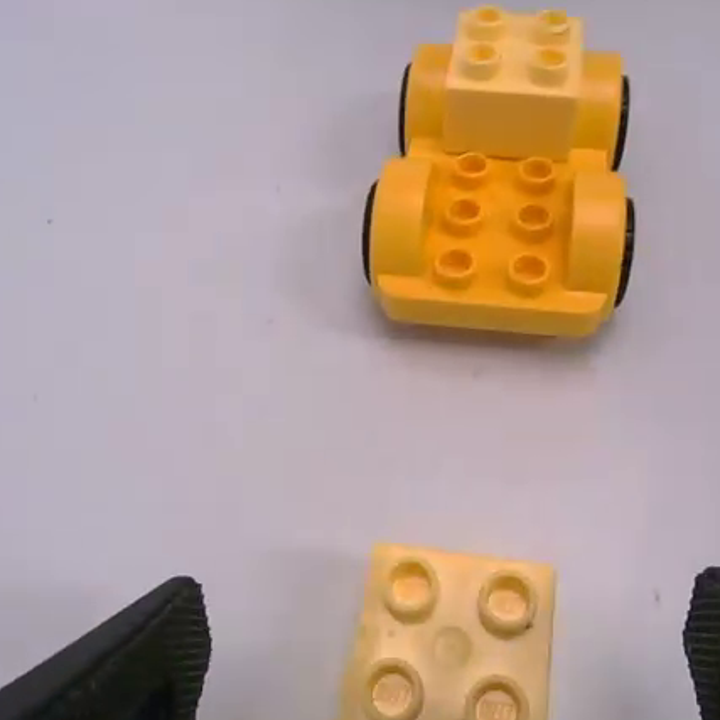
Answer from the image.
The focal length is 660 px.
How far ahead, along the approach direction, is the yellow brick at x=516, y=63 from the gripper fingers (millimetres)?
107 mm.
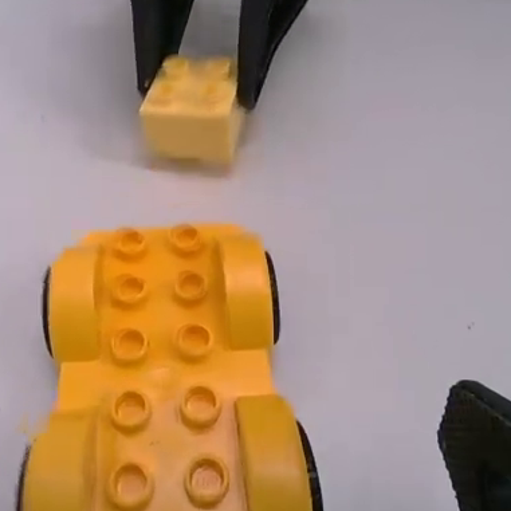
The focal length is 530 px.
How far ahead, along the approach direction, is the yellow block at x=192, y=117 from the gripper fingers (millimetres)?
108 mm.
